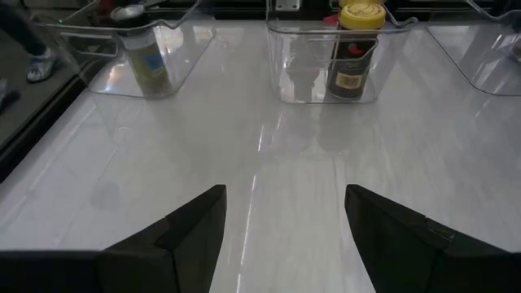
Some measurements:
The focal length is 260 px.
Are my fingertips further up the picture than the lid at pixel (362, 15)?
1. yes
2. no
2
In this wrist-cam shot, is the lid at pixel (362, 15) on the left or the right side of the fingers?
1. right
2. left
1
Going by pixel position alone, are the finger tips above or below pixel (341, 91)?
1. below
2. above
1
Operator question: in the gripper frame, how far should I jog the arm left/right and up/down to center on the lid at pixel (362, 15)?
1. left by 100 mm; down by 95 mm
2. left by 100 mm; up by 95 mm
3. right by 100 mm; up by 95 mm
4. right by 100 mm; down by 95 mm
3
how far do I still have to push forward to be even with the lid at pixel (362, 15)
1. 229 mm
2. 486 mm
1
